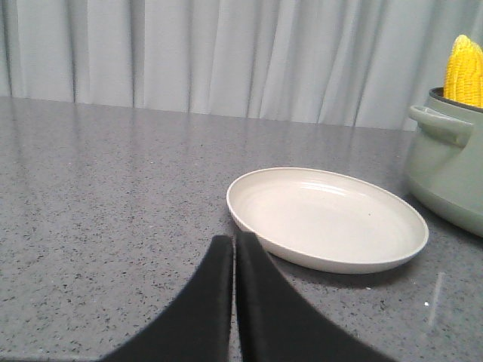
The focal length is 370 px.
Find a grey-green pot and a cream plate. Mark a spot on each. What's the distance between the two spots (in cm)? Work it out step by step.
Grey-green pot: at (445, 157), depth ≈ 39.4 cm
Cream plate: at (322, 220), depth ≈ 39.3 cm
Difference across the image ≈ 14.4 cm
Depth difference = 39.4 − 39.3 = 0.1 cm
Total distance = √(difference across the image² + depth difference²) = √(14.4² + 0.1²) = 14.4 cm
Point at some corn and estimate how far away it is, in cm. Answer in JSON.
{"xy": [463, 81], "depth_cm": 43.7}
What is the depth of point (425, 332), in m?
0.270
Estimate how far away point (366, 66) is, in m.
0.805
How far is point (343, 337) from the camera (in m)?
0.065
